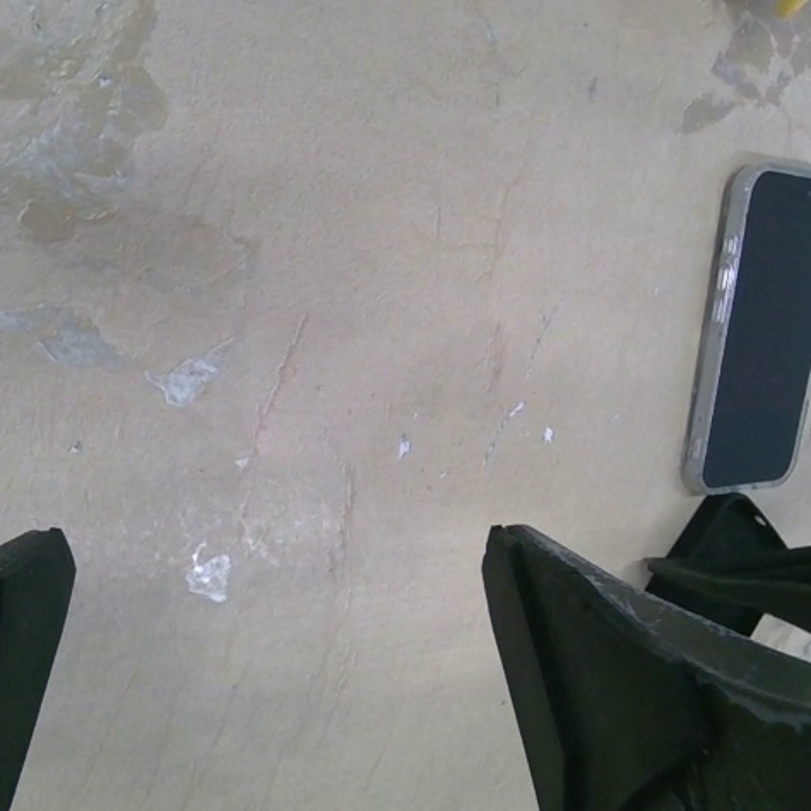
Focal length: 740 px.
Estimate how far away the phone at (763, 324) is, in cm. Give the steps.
Physical size ~ 14.9 cm
Opposite edges: (735, 488), (792, 164)
Size in the image = sqrt((792 - 735)**2 + (488 - 164)**2) = 329 px
Depth = focal length * physical size / size in the image = 740 * 14.9 / 329 = 33.5 cm
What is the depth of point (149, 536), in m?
0.239
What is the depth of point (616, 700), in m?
0.089
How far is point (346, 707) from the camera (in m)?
0.289
